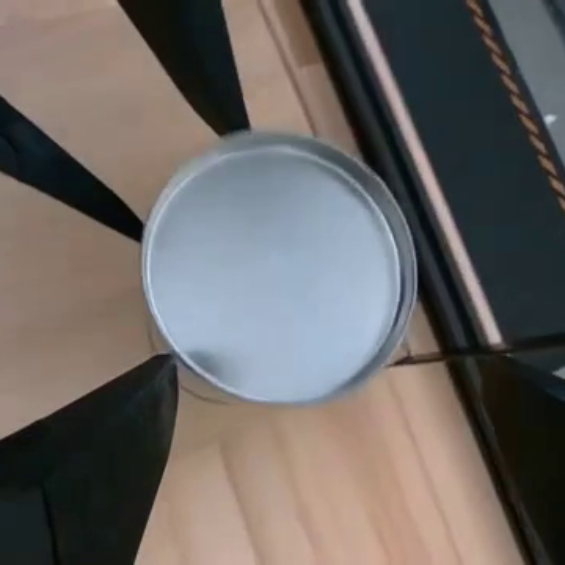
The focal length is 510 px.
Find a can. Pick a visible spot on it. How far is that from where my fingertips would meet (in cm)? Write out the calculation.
Where the fingertips would meet: pixel (337, 372), depth ≈ 10.9 cm
Can: pixel (278, 253), depth ≈ 12.6 cm
Ahead = object depth - fingertip depth = 12.6 - 10.9 = 1.7 cm
Right of the fingertips ≈ -1.3 cm
Down from the fingertips ≈ -2.6 cm
Total distance = sqrt(ahead^2 + right^2 + down^2) = sqrt(1.7^2 + (-1.3)^2 + (-2.6)^2) = 3.4 cm
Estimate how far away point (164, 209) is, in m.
0.120
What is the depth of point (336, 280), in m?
0.127
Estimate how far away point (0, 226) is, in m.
0.200
